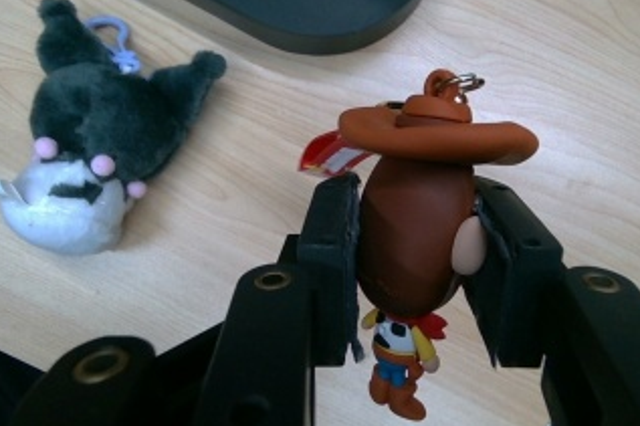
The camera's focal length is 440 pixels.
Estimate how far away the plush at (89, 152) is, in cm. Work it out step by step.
Actual span ≈ 9.8 cm
Edge pixels: (55, 249), (121, 67)
Apparent span = sqrt((121 - 55)^2 + (249 - 67)^2) = 194 px
Depth = focal length * actual span / apparent span = 440 * 9.8 / 194 = 22.2 cm
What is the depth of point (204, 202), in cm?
26.2
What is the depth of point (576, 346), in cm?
6.4
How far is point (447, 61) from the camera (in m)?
0.28
